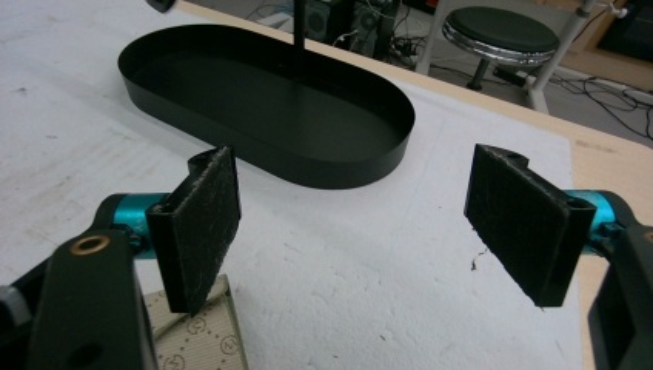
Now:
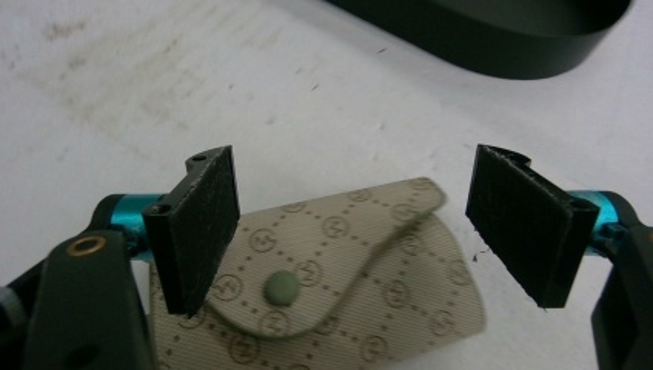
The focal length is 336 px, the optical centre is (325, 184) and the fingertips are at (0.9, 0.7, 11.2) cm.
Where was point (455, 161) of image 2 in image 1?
[273, 257]
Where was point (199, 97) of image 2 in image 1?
[78, 221]
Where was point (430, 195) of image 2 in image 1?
[218, 287]
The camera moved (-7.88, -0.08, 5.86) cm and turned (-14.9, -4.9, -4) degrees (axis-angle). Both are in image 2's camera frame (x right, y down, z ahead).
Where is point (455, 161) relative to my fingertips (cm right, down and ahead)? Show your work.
In image 1: (273, 257)
Lens distortion: small
Corrected for the turn = (273, 257) rotated by (14.9, 4.9, 4) degrees = (301, 166)
Disparity in x = 301 - 455 = -154 px
Pixels from centre = 301 - 325 = -24 px
Depth = (focal length × move right - pixels from centre × move ahead) / disparity = (336 × (-7.88) - (-24) × 5.86) / (-154) = (-2647.68 - (-140.64)) / (-154) = -2507.04 / (-154) = 16.3 cm
Right of the camera = (x - centre x) × depth / focal length = (455 - 325) × 16.3 / 336 = 6.3 cm
Down from the camera = (y - centre y) × depth / focal length = (161 - 184) × 16.3 / 336 = -1.1 cm
Offset = (right, down, depth) - fingertips = (6.3, -1.1, 16.3) - (0.9, 0.7, 11.2) = (5.4, -1.8, 5.1) cm
If I closed now, would that point be between the fingertips? no
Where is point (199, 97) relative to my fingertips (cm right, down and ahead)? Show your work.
In image 1: (78, 221)
Lens distortion: small
Corrected for the turn = (78, 221) rotated by (14.9, 4.9, 4) degrees = (118, 118)
Disparity in x = 118 - 199 = -81 px
Pixels from centre = 118 - 325 = -207 px
Depth = (focal length × move right - pixels from centre × move ahead) / disparity = (336 × (-7.88) - (-207) × 5.86) / (-81) = (-2647.68 - (-1213.02)) / (-81) = -1434.66 / (-81) = 17.7 cm
Right of the camera = (x - centre x) × depth / focal length = (199 - 325) × 17.7 / 336 = -6.6 cm
Down from the camera = (y - centre y) × depth / focal length = (97 - 184) × 17.7 / 336 = -4.6 cm
Offset = (right, down, depth) - fingertips = (-6.6, -4.6, 17.7) - (0.9, 0.7, 11.2) = (-7.5, -5.3, 6.5) cm
If I closed now, would that point be between the fingertips? no
